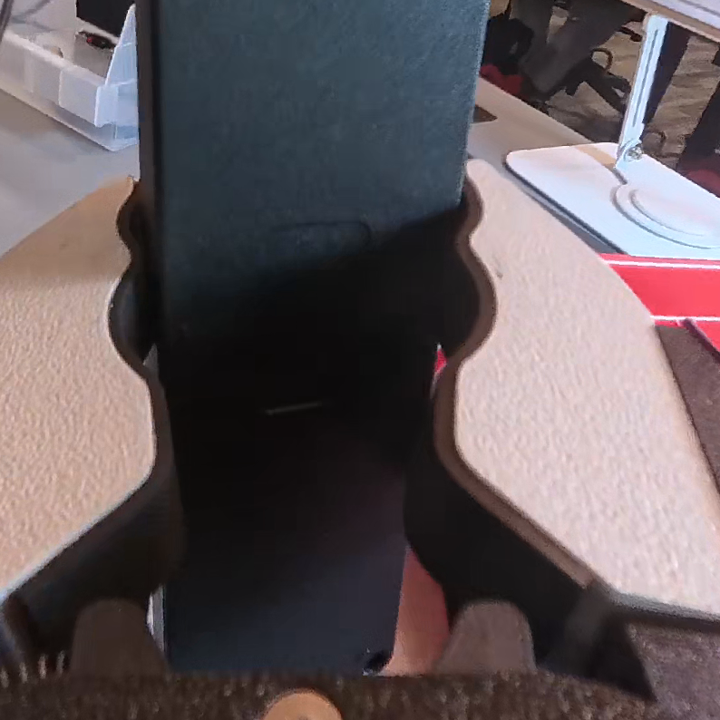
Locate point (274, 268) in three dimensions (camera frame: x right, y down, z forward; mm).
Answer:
(-13, -14, 102)

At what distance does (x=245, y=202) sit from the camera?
95 mm

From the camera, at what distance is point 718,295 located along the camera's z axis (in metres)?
0.307

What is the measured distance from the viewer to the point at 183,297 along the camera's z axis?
3.90 inches

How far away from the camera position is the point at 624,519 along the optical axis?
0.074 metres

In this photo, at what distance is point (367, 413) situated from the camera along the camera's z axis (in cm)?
12.0

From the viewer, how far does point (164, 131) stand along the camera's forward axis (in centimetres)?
8.6

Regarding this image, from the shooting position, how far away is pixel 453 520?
77 millimetres

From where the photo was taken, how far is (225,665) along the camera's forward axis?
135mm

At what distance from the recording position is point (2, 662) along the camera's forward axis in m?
0.066
